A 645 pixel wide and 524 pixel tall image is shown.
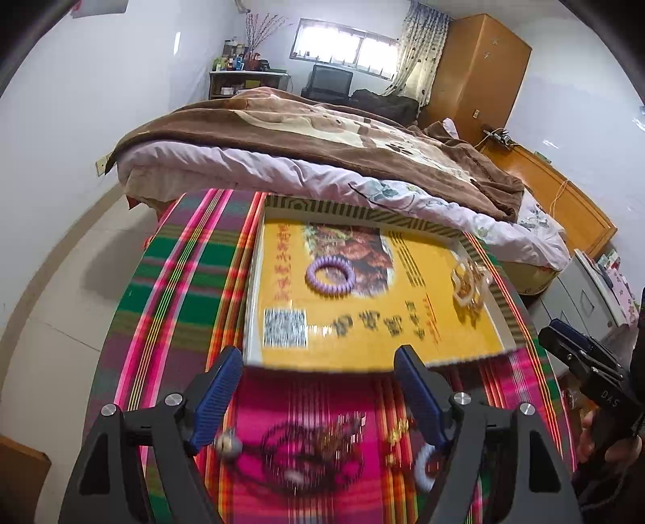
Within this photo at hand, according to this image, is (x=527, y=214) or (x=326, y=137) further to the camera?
(x=527, y=214)

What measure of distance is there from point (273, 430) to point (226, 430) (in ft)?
0.114

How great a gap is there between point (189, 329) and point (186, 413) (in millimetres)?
150

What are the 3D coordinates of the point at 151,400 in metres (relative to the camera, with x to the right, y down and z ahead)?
(-0.132, 0.093, 0.145)

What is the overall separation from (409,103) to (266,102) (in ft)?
5.991

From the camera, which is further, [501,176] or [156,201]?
[501,176]

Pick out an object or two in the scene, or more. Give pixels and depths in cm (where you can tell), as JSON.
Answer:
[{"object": "brown blanket", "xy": [323, 153], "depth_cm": 66.0}, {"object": "dark beaded bracelet", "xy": [311, 443]}, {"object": "white ring", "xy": [423, 464]}, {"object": "small silver bell", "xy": [230, 443], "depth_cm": 13.3}, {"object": "shallow yellow-lined box", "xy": [363, 213], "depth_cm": 34.2}, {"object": "grey cabinet", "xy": [585, 294]}]

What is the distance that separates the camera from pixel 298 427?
0.165 meters

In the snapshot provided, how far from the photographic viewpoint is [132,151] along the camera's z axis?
1.576 ft

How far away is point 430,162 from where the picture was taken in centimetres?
101.0

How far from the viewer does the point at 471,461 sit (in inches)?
1.70

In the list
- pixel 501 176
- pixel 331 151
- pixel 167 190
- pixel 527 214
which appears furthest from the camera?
pixel 501 176

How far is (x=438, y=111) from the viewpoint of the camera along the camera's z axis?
1763mm

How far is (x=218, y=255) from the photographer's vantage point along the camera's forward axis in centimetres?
26.3

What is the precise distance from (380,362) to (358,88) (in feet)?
9.296

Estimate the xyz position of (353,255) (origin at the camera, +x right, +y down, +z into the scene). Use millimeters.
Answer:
(42, -33, 305)

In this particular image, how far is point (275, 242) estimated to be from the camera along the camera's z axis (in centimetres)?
29.3

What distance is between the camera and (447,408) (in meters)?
0.067
